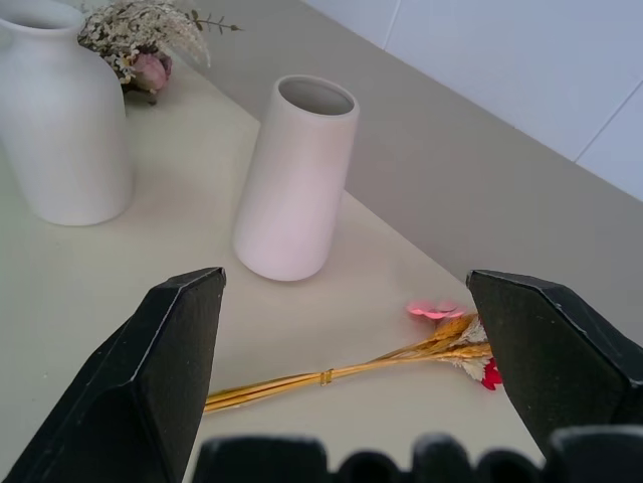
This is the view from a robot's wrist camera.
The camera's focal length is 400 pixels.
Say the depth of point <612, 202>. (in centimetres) The depth is 58.1 cm.
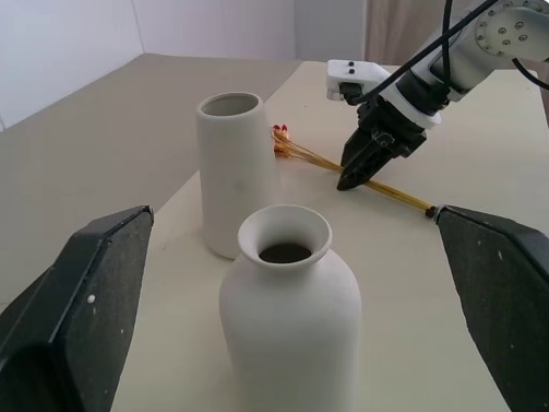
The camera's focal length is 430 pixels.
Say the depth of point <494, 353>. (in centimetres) The depth is 8.4 cm.
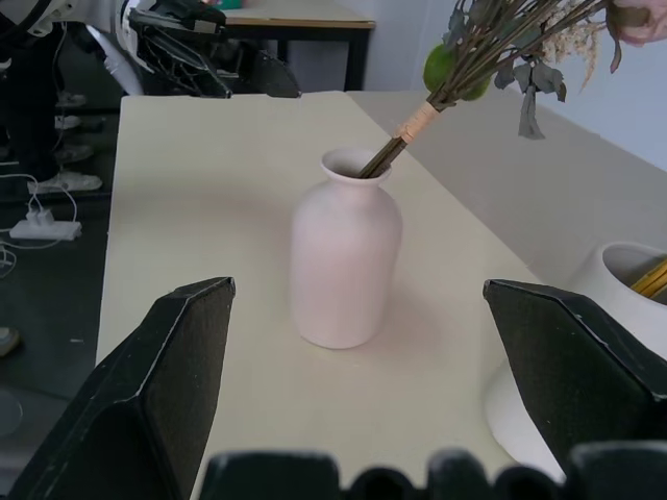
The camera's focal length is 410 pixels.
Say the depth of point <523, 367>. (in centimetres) The depth is 8.6 cm.
